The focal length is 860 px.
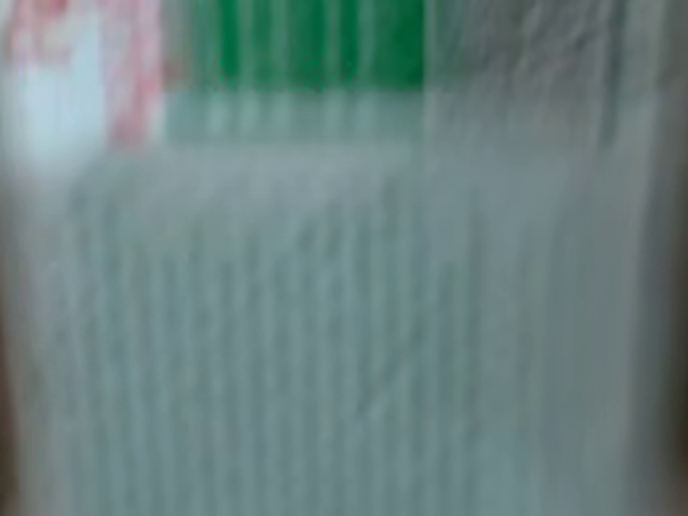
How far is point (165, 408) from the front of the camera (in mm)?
94

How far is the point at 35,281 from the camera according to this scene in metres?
0.090

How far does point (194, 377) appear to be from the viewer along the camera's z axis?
9.3 cm

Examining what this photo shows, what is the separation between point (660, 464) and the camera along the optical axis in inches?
3.73

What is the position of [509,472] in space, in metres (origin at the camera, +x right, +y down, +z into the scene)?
(0.018, 0.024, 0.096)

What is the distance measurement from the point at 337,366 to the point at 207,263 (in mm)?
18

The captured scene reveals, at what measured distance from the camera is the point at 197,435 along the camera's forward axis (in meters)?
0.095

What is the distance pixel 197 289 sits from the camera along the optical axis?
0.090m

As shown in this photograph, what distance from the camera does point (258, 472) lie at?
0.315 feet

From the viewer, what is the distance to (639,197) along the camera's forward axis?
0.086m

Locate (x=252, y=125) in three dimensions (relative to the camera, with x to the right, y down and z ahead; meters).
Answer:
(-0.009, -0.013, 0.085)

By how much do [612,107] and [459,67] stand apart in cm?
1.6

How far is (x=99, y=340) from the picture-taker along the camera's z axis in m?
0.092

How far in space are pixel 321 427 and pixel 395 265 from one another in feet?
0.066

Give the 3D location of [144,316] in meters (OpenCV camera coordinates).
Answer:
(-0.021, 0.006, 0.091)

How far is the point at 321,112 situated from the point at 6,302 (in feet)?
0.127

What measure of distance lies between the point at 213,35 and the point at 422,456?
0.050 metres

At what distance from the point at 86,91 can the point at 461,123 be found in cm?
3.7
